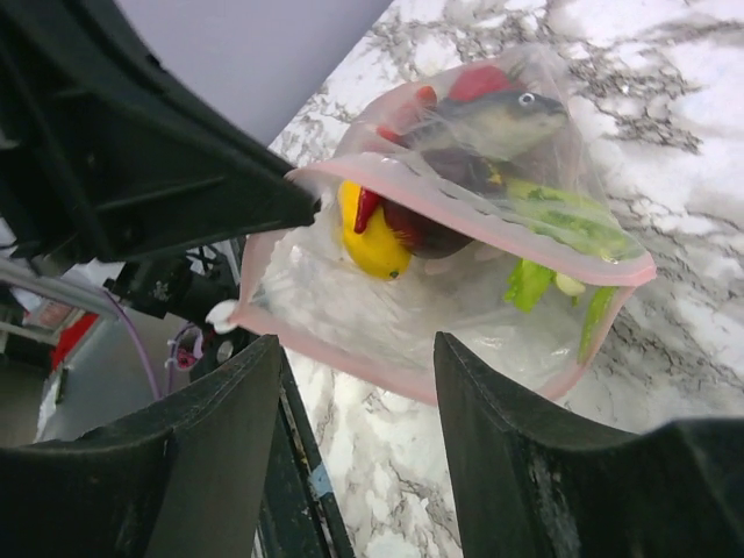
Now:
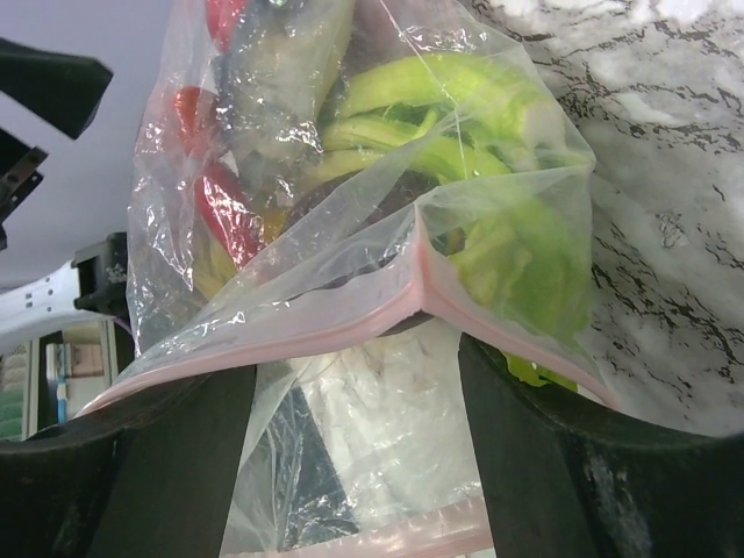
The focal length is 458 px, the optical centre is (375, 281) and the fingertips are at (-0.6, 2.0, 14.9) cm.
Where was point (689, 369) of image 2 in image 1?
[652, 369]
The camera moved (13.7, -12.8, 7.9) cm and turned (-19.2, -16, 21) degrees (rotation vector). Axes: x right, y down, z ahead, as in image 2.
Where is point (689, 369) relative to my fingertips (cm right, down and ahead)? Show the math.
Match in image 1: (652, 369)
Lens distortion: small
Without the rotation = (652, 369) rotated by (19.2, 16, -21) degrees = (869, 53)
Disparity in y = 53 − 369 = -316 px
Pixels from centre = 53 − 281 = -228 px
Depth = (focal length × move down − pixels from centre × move ahead) / disparity = (458 × (-12.8) − (-228) × 7.9) / (-316) = (-5862.4 − (-1801.2)) / (-316) = -4061.2 / (-316) = 12.9 cm
Right of the camera = (x − centre x) × depth / focal length = (689 − 375) × 12.9 / 458 = 8.8 cm
Down from the camera = (y − centre y) × depth / focal length = (369 − 281) × 12.9 / 458 = 2.5 cm
Offset = (right, down, depth) − fingertips = (8.8, 2.5, 12.9) − (-0.6, 2.0, 14.9) = (9.4, 0.5, -2.0) cm
Would closing now pinch that exact spot? no
